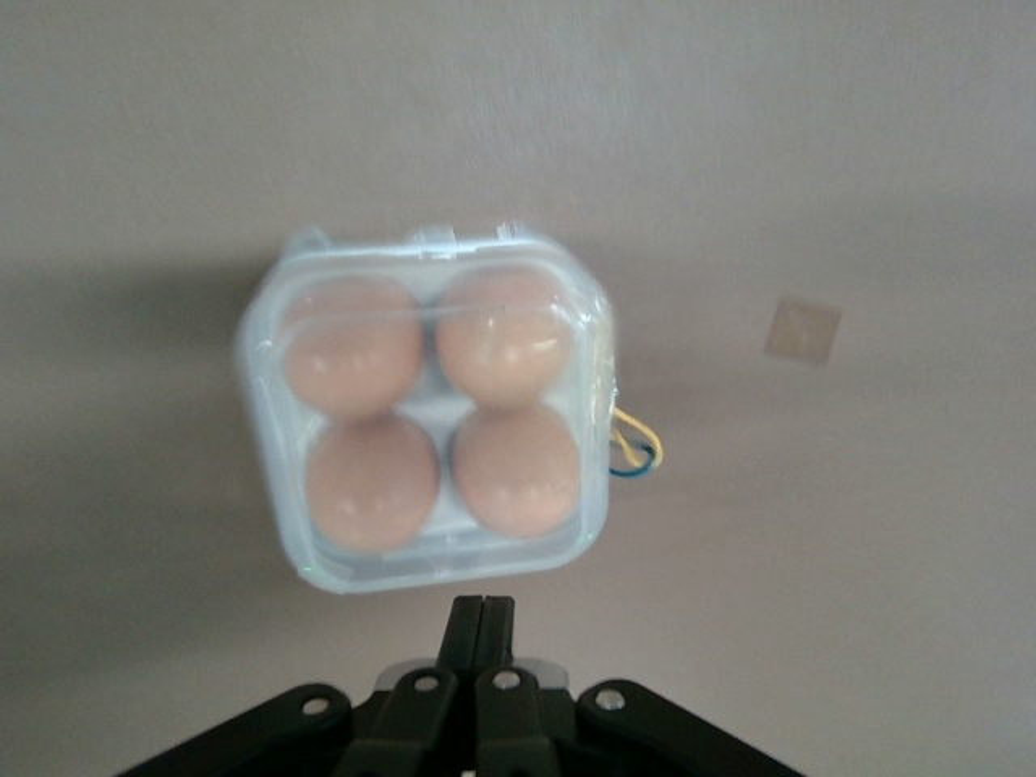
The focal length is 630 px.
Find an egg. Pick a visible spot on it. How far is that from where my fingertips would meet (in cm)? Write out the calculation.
Where the fingertips would meet: pixel (483, 632), depth ≈ 16.4 cm
Egg: pixel (373, 470), depth ≈ 18.8 cm
Forward = object depth - fingertip depth = 18.8 - 16.4 = 2.4 cm
Right of the fingertips ≈ -3.5 cm
Down from the fingertips ≈ -4.0 cm
Total distance = √(forward² + right² + down²) = √(2.4² + (-3.5)² + (-4.0)²) = 5.8 cm
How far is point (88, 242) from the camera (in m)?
0.20
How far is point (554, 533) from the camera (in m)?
0.21
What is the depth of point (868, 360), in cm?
26.1
